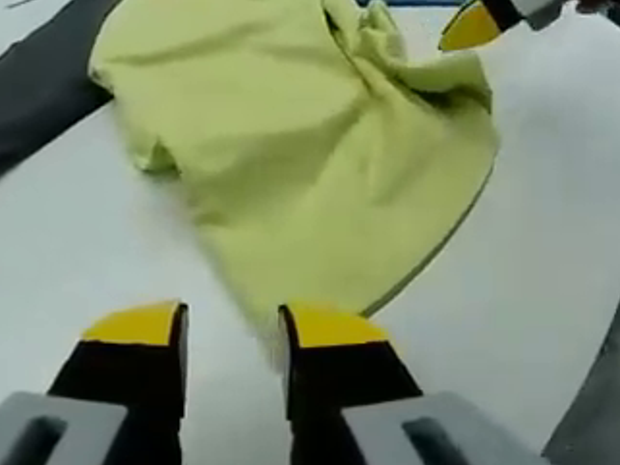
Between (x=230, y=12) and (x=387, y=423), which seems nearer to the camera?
(x=387, y=423)

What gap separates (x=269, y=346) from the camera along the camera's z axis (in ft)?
0.521

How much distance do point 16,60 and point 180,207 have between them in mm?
206

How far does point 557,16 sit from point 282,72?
0.200m

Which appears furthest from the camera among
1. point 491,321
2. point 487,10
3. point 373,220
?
point 487,10

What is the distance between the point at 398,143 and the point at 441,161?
2.8 cm

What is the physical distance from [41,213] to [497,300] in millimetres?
229

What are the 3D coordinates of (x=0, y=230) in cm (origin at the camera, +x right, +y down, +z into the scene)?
(-15.3, 0.8, 16.4)

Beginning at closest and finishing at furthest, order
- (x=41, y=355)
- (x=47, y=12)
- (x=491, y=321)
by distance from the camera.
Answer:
(x=41, y=355)
(x=491, y=321)
(x=47, y=12)

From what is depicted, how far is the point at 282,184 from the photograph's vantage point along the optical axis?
197 mm

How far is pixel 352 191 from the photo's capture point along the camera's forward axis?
20.8cm

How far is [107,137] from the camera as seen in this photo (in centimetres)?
21.0

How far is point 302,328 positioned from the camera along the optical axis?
0.346ft

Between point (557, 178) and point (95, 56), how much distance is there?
0.335m

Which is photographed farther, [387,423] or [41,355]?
[41,355]

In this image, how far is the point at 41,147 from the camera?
0.200m

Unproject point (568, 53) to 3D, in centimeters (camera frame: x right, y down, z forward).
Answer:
(29.8, -16.9, 35.4)

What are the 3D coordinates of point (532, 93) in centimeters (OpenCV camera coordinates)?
(19.0, -10.0, 29.0)

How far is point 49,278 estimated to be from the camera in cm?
15.7

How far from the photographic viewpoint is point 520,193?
223 millimetres

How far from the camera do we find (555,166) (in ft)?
0.791

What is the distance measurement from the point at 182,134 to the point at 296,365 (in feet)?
0.488

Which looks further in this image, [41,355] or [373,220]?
[373,220]
